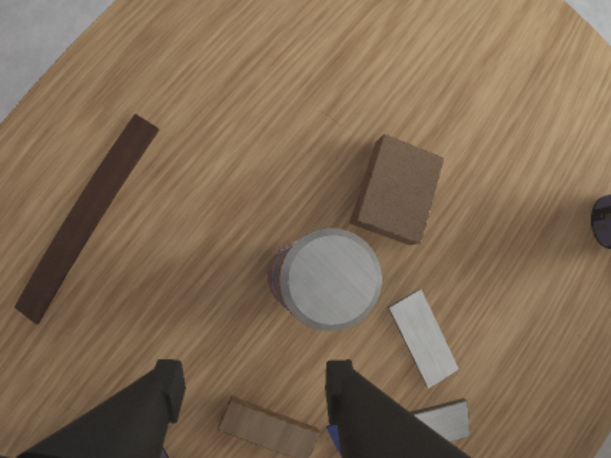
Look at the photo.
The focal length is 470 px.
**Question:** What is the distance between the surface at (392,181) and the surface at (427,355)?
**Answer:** 14.5 cm

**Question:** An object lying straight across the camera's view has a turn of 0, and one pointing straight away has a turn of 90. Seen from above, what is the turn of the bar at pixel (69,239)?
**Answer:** 59 degrees

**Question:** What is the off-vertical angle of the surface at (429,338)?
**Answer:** 90 degrees

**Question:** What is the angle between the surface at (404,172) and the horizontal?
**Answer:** 0 degrees

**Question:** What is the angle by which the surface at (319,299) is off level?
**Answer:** 0 degrees

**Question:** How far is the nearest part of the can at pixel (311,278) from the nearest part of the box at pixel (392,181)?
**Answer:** 3.0 cm

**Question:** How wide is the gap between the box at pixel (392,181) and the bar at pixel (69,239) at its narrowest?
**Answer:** 16.9 cm

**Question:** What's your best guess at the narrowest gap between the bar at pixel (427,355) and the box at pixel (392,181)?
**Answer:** 3.7 cm

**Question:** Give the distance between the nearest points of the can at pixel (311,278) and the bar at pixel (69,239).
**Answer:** 13.2 cm

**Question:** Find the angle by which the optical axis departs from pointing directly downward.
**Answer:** 9 degrees

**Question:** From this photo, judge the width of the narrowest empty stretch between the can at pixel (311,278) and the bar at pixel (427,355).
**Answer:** 4.8 cm

